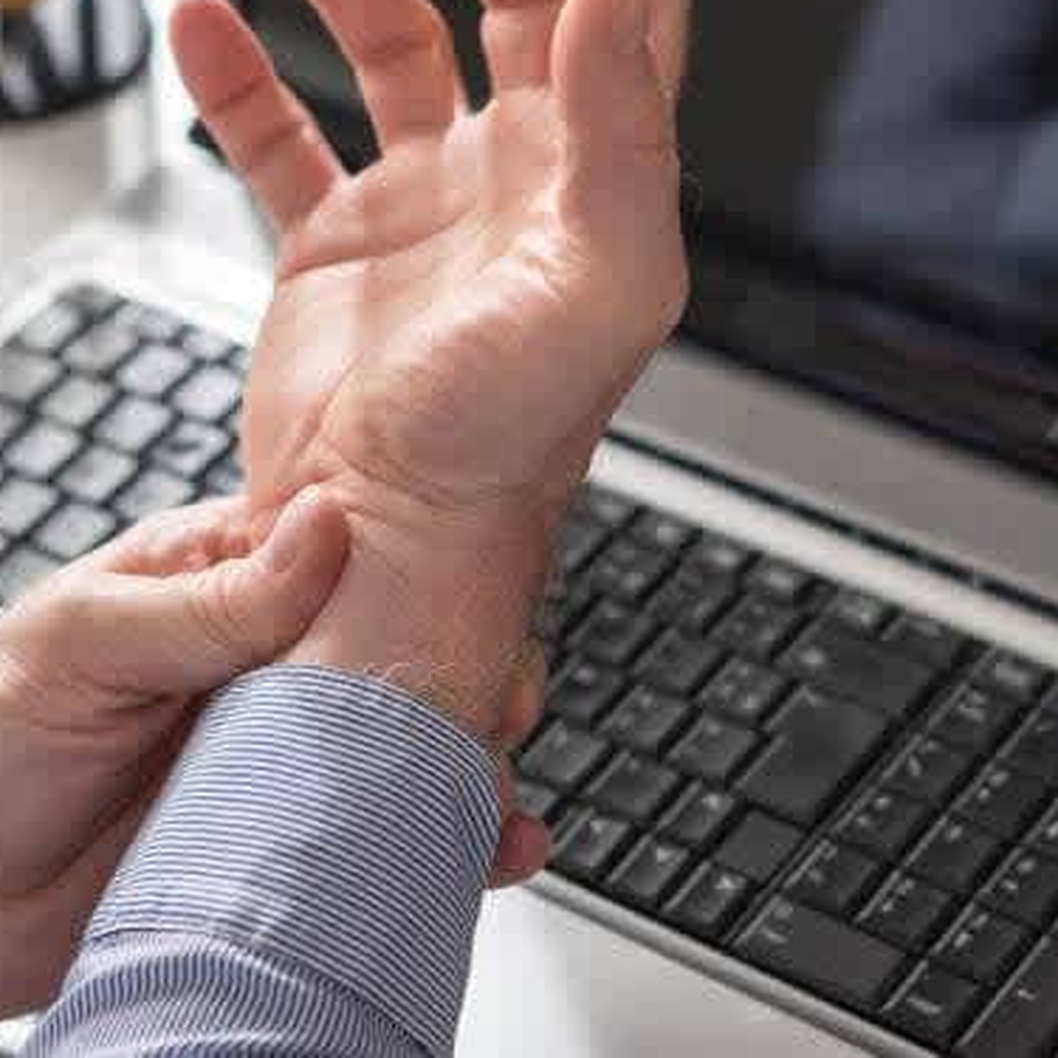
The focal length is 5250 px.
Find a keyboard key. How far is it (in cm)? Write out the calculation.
Location: (819, 955)
Opposite edges: (749, 926), (895, 980)
Size in pixels = sqrt((895 - 749)^2 + (980 - 926)^2) = 156 px
Physical size ≈ 3.5 cm
Depth = focal length * physical size / size in pixels = 5250 * 3.5 / 156 = 117.8 cm
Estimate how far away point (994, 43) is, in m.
1.256
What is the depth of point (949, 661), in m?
1.244
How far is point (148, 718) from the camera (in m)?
1.147
